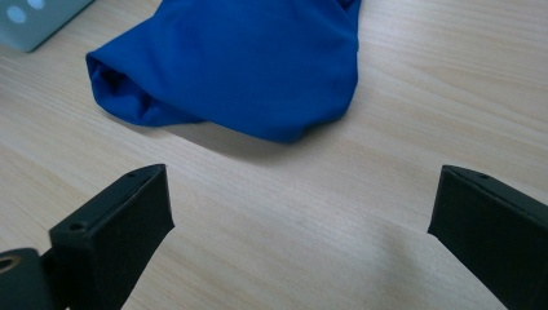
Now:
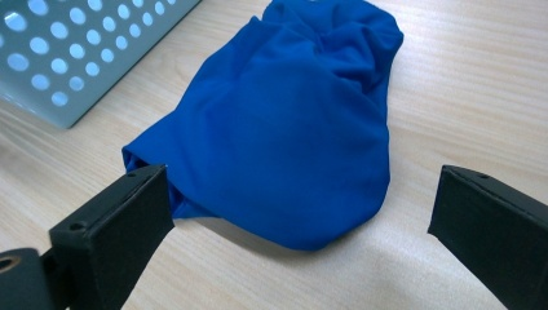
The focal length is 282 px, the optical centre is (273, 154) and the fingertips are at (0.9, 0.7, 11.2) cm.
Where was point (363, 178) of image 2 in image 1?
[331, 77]
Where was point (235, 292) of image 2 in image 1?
[209, 191]
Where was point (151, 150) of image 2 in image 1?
[119, 57]
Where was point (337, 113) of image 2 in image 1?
[307, 13]
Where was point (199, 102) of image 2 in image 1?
[167, 16]
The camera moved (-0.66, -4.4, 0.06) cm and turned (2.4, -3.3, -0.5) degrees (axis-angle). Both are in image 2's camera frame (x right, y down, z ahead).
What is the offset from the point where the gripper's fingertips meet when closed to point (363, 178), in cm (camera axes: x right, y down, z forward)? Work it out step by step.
Match in image 1: (331, 77)
Lens distortion: small
Without the rotation = (331, 77) rotated by (-2.4, 3.3, 0.5) degrees = (348, 89)
Parallax in y = 89 − 178 = -89 px
Pixels from centre = 89 − 154 = -65 px
Depth = (focal length × move down − pixels from centre × move ahead) / parallax = (282 × (-4.4) − (-65) × 0.06) / (-89) = (-1240.8 − (-3.9)) / (-89) = -1236.9 / (-89) = 13.9 cm
Right of the camera = (x − centre x) × depth / focal length = (363 − 273) × 13.9 / 282 = 4.4 cm
Down from the camera = (y − centre y) × depth / focal length = (178 − 154) × 13.9 / 282 = 1.2 cm
Offset = (right, down, depth) − fingertips = (4.4, 1.2, 13.9) − (0.9, 0.7, 11.2) = (3.5, 0.5, 2.7) cm
Between the fingers? no
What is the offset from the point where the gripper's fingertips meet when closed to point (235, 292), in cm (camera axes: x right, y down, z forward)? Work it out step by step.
Match in image 1: (209, 191)
Lens distortion: small
Without the rotation = (209, 191) rotated by (-2.4, 3.3, 0.5) degrees = (225, 202)
Parallax in y = 202 − 292 = -90 px
Pixels from centre = 202 − 154 = 48 px
Depth = (focal length × move down − pixels from centre × move ahead) / parallax = (282 × (-4.4) − 48 × 0.06) / (-90) = (-1240.8 − 2.88) / (-90) = -1243.68 / (-90) = 13.8 cm
Right of the camera = (x − centre x) × depth / focal length = (235 − 273) × 13.8 / 282 = -1.9 cm
Down from the camera = (y − centre y) × depth / focal length = (292 − 154) × 13.8 / 282 = 6.8 cm
Offset = (right, down, depth) − fingertips = (-1.9, 6.8, 13.8) − (0.9, 0.7, 11.2) = (-2.8, 6.1, 2.6) cm
Between the fingers? no
